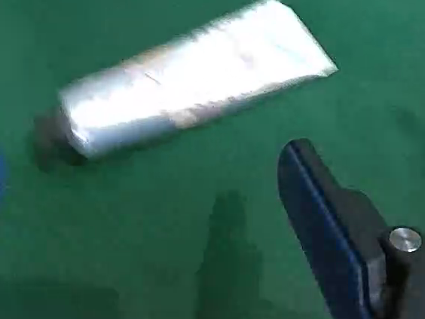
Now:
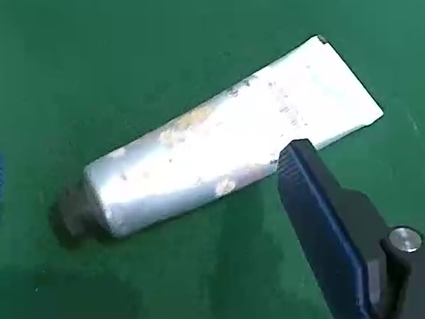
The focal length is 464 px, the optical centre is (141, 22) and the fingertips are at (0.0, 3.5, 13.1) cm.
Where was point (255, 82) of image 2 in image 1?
[214, 31]
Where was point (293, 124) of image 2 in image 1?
[250, 69]
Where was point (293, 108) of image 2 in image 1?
[249, 55]
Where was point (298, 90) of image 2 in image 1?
[254, 42]
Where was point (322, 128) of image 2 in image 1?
[275, 74]
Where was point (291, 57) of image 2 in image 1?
[248, 13]
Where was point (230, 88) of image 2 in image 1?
[189, 34]
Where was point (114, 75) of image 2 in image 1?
[92, 26]
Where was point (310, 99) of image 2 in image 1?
[266, 51]
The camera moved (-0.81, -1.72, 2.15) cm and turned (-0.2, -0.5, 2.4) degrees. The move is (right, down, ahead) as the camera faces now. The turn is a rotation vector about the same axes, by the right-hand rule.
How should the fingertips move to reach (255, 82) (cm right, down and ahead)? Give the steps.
In image 1: (214, 31)
Lens distortion: small
With the camera's turn undone = (214, 31) rotated by (0.2, 0.5, -2.4) degrees = (218, 26)
Parallax in y = 26 - 82 = -56 px
Pixels from centre = 26 - 22 = 4 px
Depth = (focal length × move down - pixels from centre × move ahead) / parallax = (464 × (-1.72) - 4 × 2.15) / (-56) = (-798.08 - 8.6) / (-56) = -806.68 / (-56) = 14.4 cm
Right of the camera = (x - centre x) × depth / focal length = (255 - 141) × 14.4 / 464 = 3.5 cm
Down from the camera = (y - centre y) × depth / focal length = (82 - 22) × 14.4 / 464 = 1.9 cm
Offset = (right, down, depth) - fingertips = (3.5, 1.9, 14.4) - (0.0, 3.5, 13.1) = (3.5, -1.6, 1.3) cm
Would closing now pinch that exact spot? no
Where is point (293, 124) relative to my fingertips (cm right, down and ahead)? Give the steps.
In image 1: (250, 69)
Lens distortion: too large to triangulate
Depth ≈ 13.6 cm
Right of the camera ≈ 4.7 cm
Down from the camera ≈ 3.2 cm
Offset = (right, down, depth) - fingertips = (4.7, 3.2, 13.6) - (0.0, 3.5, 13.1) = (4.7, -0.3, 0.5) cm
Would closing now pinch that exact spot? maybe
